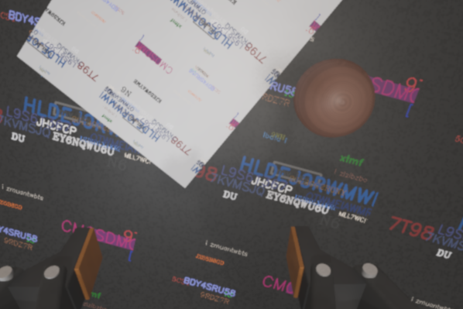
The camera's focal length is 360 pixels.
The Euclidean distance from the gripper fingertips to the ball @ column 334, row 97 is 7.3 inches.
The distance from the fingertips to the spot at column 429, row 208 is 12.2 inches.
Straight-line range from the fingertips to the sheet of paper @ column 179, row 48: 9.6 inches.
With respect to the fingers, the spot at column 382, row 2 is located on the right.
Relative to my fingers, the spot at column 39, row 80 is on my left.
